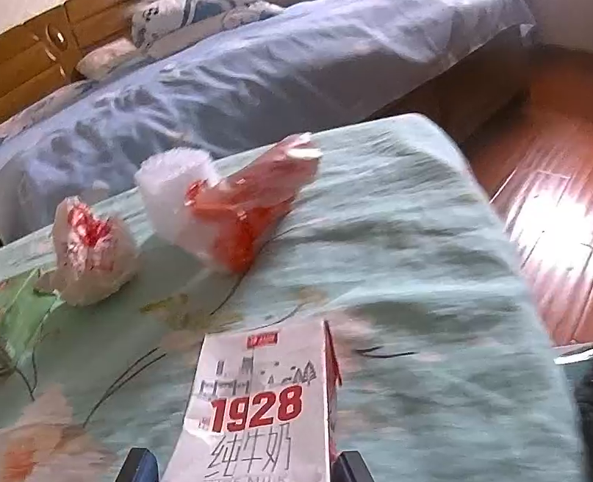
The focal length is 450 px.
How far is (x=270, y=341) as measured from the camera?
143 mm

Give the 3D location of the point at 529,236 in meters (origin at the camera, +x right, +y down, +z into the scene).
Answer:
(0.545, -0.037, 0.969)

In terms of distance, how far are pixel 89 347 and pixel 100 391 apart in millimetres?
44

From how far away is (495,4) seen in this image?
49.22 inches

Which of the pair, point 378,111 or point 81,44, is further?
point 81,44

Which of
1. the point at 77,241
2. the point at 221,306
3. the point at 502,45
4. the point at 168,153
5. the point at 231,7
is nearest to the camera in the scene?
the point at 221,306

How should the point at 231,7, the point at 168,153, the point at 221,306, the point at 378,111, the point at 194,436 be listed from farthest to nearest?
the point at 231,7 → the point at 378,111 → the point at 168,153 → the point at 221,306 → the point at 194,436

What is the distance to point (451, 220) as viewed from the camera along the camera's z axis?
0.788ft

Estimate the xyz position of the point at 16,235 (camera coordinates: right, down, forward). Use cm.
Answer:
(-40.6, -2.7, 57.8)

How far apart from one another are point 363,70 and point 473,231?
2.295 ft

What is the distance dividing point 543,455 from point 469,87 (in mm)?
1290

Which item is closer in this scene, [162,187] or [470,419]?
[470,419]

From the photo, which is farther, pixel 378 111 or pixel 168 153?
pixel 378 111

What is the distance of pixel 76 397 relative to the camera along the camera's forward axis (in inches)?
8.32

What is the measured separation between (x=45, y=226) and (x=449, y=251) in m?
0.492

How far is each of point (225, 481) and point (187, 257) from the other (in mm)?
213

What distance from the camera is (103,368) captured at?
22.5cm

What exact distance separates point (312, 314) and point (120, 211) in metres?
0.274

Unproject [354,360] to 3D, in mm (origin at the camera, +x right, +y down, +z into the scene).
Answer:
(24, 48, 180)

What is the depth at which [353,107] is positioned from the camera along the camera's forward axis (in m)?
0.845

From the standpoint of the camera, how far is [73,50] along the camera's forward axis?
2.239 metres

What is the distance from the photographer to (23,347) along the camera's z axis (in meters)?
0.271

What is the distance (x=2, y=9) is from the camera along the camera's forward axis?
195.8 cm
